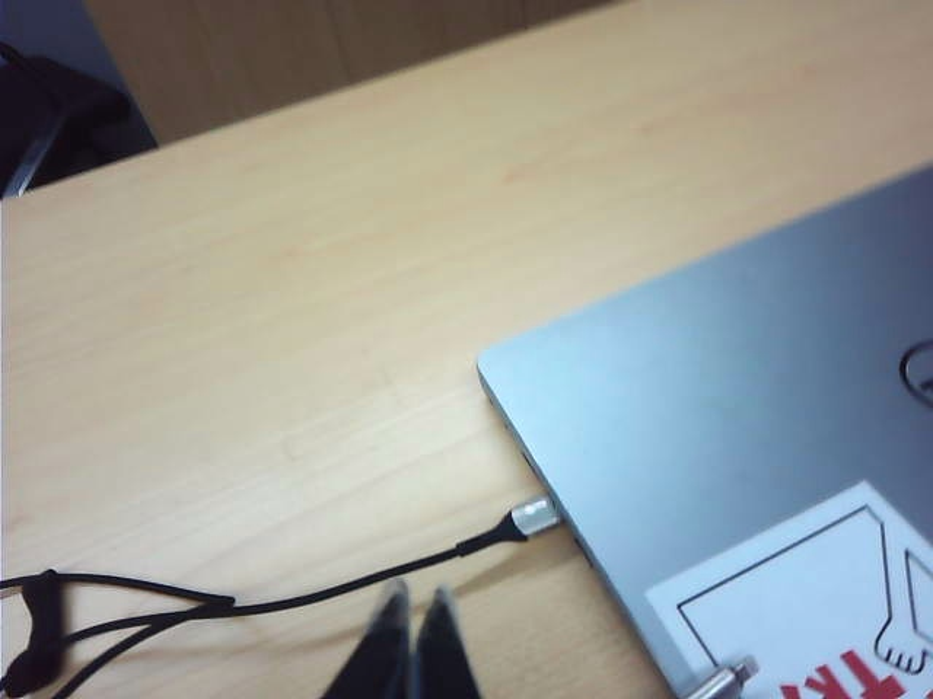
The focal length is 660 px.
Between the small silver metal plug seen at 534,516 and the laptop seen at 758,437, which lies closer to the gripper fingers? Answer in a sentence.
It's the small silver metal plug that's closer.

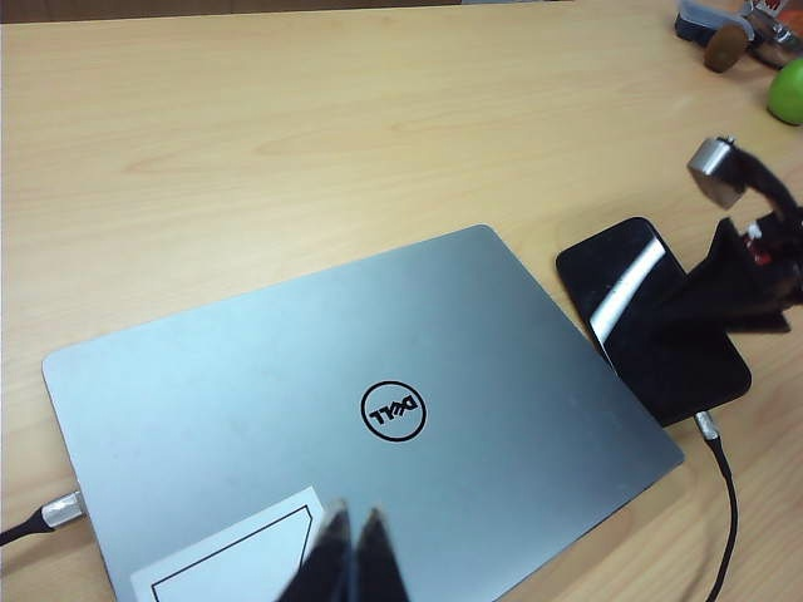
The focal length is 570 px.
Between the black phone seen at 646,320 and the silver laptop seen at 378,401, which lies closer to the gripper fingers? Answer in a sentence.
It's the silver laptop that's closer.

